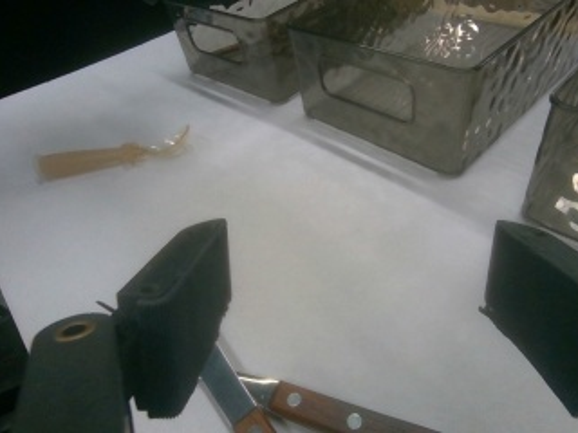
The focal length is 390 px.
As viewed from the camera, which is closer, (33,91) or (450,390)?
(450,390)

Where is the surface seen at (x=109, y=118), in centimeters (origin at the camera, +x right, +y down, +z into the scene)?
(-17.6, -9.7, 40.2)

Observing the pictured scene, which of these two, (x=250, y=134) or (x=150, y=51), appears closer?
(x=250, y=134)

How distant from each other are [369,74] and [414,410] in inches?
7.78

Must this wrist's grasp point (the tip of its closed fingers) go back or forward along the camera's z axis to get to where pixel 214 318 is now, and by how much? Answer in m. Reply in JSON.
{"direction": "back", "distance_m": 0.022}

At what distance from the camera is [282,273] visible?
22.7 centimetres

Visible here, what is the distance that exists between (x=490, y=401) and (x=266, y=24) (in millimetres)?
294

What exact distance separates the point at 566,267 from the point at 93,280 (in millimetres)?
252

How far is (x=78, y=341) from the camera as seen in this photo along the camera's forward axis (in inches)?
2.46

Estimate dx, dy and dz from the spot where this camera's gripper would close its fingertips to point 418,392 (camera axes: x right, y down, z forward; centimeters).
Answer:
(3.8, 7.1, 5.6)

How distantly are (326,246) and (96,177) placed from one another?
20.7cm

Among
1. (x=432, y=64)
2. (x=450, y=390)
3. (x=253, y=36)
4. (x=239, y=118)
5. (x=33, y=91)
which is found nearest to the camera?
(x=450, y=390)

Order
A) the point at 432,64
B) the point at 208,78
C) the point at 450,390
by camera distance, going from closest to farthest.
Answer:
the point at 450,390, the point at 432,64, the point at 208,78

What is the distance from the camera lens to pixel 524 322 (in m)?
0.082

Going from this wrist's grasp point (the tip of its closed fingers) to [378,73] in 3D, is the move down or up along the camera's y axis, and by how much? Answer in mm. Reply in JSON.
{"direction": "up", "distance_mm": 98}

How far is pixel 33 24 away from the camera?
2.985 ft

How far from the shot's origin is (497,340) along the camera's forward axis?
17.5cm

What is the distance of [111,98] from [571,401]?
0.464 metres

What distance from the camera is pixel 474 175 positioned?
0.252 meters

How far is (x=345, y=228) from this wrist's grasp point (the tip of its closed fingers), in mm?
132

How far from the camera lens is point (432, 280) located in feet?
0.670

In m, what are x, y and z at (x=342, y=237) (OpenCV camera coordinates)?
(0.033, 0.013, 0.238)

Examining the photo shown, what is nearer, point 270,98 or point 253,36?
point 253,36

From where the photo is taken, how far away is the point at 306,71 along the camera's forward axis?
30.3 cm

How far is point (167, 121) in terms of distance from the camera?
0.377 metres

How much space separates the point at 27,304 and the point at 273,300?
0.495 feet

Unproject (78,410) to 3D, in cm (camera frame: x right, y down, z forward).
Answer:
(-2.5, 2.3, 4.9)
